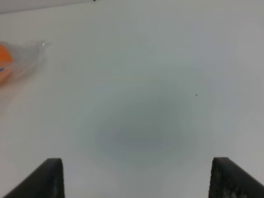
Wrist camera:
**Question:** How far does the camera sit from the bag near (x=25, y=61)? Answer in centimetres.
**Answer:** 56.0 cm

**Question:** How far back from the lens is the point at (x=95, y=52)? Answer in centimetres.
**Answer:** 55.1 cm

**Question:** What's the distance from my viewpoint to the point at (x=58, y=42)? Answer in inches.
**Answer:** 23.0 in

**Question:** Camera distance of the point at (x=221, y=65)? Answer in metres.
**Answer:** 0.490 m

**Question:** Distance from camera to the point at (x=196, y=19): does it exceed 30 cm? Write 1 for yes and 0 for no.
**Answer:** 1

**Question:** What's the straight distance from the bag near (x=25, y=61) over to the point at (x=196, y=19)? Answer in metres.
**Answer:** 0.328 m

